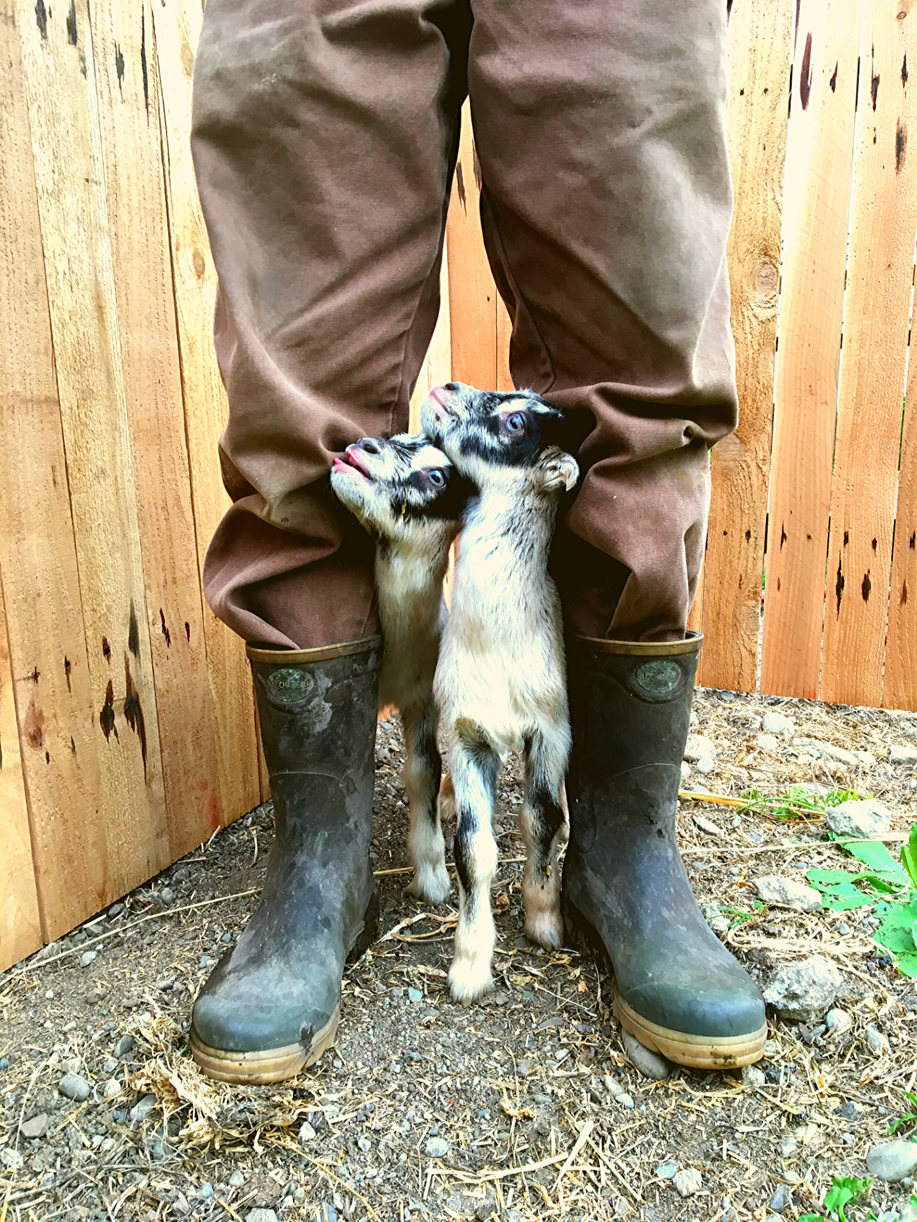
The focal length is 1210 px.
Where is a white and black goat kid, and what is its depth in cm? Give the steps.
Pixel: (505, 657)
Opposite edges: (490, 984), (500, 397)
Size in the image = sqrt((500 - 490)^2 + (984 - 397)^2) = 587 px
Physical size ≈ 47.3 cm
Depth = focal length * physical size / size in the image = 1210 * 47.3 / 587 = 97.5 cm
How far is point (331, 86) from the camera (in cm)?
88.7
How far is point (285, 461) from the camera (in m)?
0.910
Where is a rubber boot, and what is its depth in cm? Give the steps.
Pixel: (301, 868)
Opposite edges: (264, 1081), (345, 644)
Size in the image = sqrt((345 - 264)^2 + (1081 - 644)^2) = 444 px
Physical size ≈ 34.5 cm
Depth = focal length * physical size / size in the image = 1210 * 34.5 / 444 = 94.0 cm
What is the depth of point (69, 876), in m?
1.047
